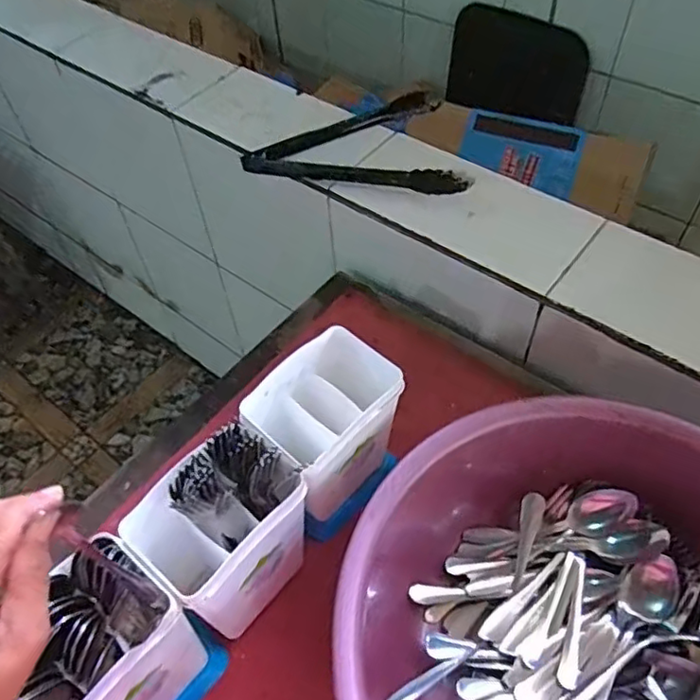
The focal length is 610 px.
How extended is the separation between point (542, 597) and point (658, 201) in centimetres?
130.9

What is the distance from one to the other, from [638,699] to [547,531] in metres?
0.14

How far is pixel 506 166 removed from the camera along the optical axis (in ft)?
4.68

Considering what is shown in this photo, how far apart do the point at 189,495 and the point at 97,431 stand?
117.2 centimetres

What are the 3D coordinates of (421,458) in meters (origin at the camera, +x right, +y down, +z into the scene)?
(0.060, 0.091, 0.516)

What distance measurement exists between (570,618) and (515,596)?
4.8cm

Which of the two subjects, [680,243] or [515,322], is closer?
[515,322]

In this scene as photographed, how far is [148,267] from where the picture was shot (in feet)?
5.02

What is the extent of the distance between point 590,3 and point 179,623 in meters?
1.53

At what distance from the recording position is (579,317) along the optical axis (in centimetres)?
63.9

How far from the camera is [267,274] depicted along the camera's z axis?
3.484 feet

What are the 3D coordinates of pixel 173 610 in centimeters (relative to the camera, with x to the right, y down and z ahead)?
(-12.1, 17.8, 42.0)

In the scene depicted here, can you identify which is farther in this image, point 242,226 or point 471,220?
point 242,226

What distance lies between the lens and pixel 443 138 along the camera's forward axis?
4.857 feet

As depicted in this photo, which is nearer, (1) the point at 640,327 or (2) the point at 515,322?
(1) the point at 640,327

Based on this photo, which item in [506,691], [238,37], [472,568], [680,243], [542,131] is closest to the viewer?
[506,691]

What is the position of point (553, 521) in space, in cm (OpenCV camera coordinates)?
(19.0, 16.0, 57.2)

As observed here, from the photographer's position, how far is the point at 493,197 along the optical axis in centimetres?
71.9

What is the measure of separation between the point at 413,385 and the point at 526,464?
0.539 ft

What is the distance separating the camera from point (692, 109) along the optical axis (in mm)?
1390

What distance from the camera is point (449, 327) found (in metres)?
0.78

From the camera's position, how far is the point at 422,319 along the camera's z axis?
78.8 centimetres

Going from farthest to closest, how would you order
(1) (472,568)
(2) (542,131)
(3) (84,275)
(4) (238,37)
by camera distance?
(4) (238,37)
(3) (84,275)
(2) (542,131)
(1) (472,568)
